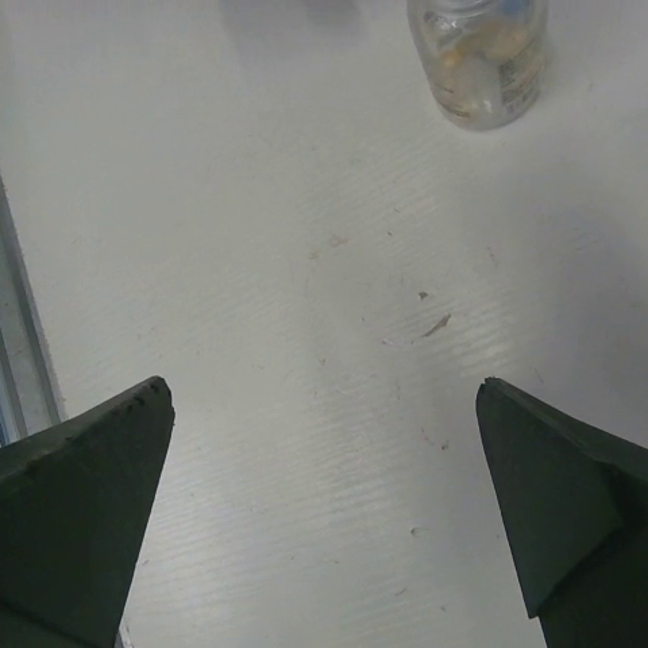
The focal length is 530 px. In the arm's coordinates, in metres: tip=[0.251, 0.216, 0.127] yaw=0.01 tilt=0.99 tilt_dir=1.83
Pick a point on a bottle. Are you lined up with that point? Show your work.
Bottle: pixel (479, 46)
Spot straight below the gripper: (407, 379)
Error right in the picture: about 0.041 m
Error up in the picture: about 0.120 m
Picture right, in the arm's axes = (cos(yaw), sin(yaw)) = (cos(0.01), sin(0.01)) = (1.000, 0.010)
Picture up, in the arm's axes = (-sin(yaw), cos(yaw)) = (-0.010, 1.000)
Move = error right * picture right + error up * picture up = 0.041 * (1.000, 0.010) + 0.120 * (-0.010, 1.000) = (0.040, 0.120) m
Target = tip + move = (0.251, 0.216) + (0.040, 0.120) = (0.291, 0.336) m
Length of the move = sqrt(0.040^2 + 0.120^2) = 0.126 m
Lined up (within 0.02 m)? 0.126 >= 0.02, so no
